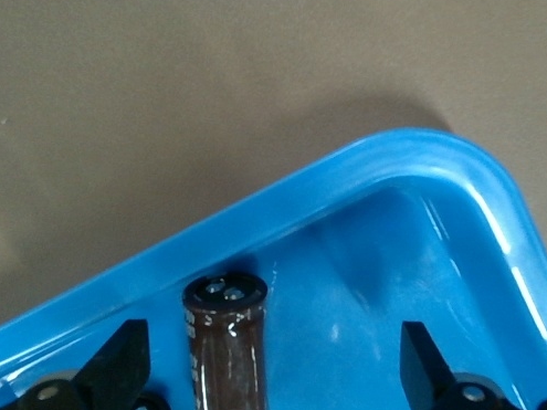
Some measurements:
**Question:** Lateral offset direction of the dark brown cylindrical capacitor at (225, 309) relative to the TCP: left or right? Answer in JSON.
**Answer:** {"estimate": "left"}

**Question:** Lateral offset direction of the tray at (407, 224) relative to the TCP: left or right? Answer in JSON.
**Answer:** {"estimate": "right"}

